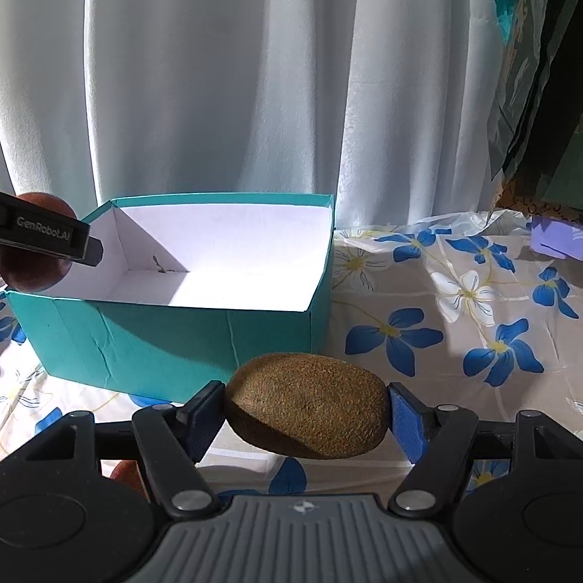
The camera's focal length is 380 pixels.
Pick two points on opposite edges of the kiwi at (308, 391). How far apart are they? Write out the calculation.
Real size: about 3.8 cm
Edge pixels: (303, 458), (312, 354)
Apparent size = sqrt((312 - 303)^2 + (458 - 354)^2) = 104 px
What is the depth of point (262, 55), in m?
0.409
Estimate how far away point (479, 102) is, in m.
0.450
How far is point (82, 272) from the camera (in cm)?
39.2
